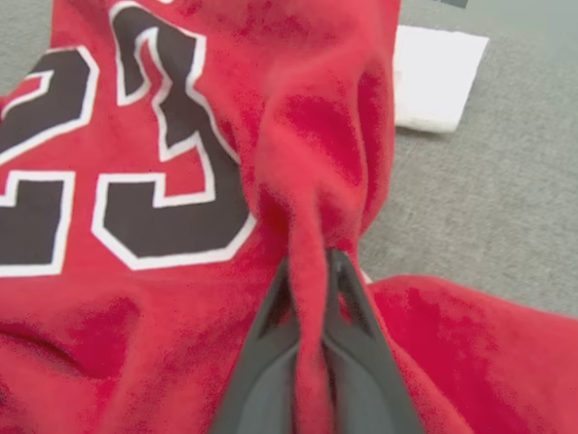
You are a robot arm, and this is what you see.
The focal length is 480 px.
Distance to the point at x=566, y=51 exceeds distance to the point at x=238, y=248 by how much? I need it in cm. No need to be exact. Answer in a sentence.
I'd say 17 cm.
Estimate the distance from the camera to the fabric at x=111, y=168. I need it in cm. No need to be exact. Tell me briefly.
Looks like 13 cm.
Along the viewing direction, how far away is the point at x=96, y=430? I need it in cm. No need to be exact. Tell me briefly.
About 9 cm.
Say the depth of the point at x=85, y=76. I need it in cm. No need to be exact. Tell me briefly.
Maybe 14 cm.
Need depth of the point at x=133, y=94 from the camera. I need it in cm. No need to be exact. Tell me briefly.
14 cm or so.
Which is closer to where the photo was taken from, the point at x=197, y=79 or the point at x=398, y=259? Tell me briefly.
The point at x=197, y=79.
